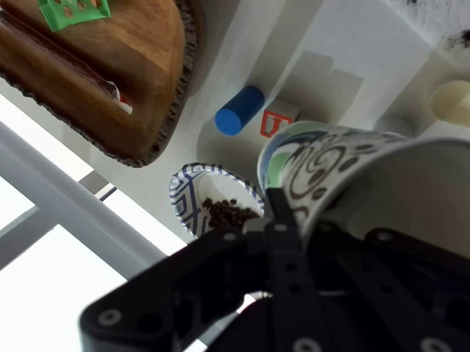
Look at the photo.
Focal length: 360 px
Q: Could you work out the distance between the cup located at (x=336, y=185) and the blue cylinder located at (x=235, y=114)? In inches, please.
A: I'd say 8.8 in.
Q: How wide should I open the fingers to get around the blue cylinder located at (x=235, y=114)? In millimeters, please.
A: 27 mm, roughly.
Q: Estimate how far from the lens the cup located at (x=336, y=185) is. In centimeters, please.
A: Maybe 12.5 cm.
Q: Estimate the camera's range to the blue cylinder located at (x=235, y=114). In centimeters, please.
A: Estimated at 33.9 cm.
